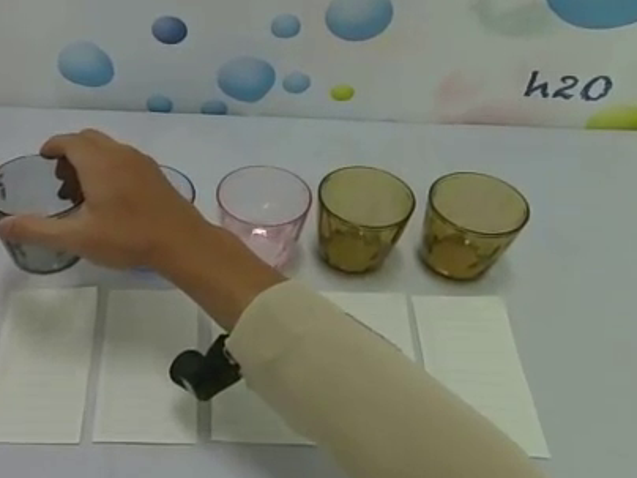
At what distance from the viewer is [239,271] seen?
0.466 m

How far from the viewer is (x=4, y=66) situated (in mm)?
691

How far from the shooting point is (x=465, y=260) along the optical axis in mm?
621

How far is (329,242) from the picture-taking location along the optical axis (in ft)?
2.021

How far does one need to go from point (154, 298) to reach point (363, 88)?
1.063 feet

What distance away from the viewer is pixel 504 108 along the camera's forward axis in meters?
0.790

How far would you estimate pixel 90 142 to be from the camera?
48.7 cm

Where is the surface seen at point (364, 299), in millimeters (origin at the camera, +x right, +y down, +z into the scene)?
(34, 52, 623)

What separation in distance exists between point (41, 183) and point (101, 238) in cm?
11.4

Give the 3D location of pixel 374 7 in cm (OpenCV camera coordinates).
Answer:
(5.0, -22.8, 67.4)

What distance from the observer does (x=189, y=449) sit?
0.505m

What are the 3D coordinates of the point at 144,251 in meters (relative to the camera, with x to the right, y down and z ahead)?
(-0.106, 0.009, 0.457)

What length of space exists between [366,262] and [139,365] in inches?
7.92

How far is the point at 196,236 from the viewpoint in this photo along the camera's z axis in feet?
1.524

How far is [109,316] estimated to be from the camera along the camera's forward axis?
56.8 cm
